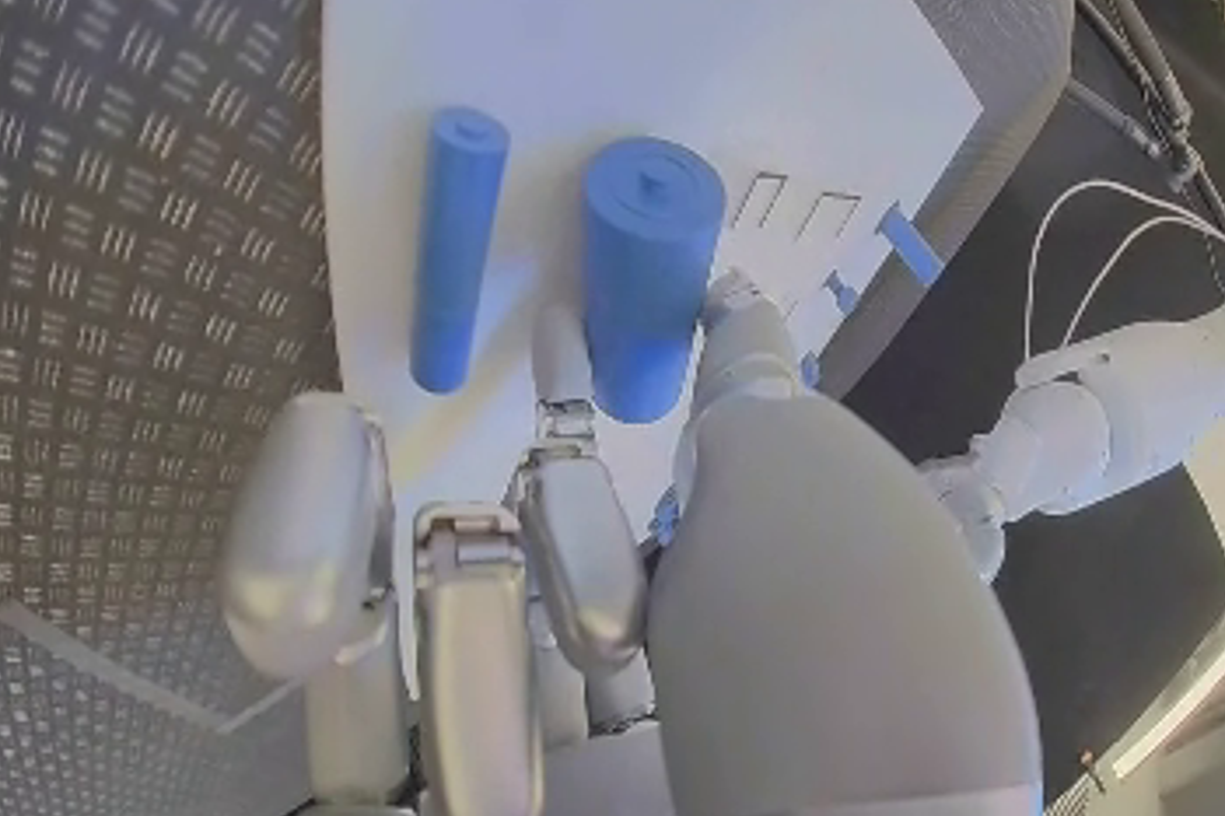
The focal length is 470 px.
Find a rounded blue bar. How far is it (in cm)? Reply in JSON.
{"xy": [467, 152], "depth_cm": 6.8}
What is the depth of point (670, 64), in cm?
9.9
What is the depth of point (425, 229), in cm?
7.6
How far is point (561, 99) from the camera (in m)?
0.088
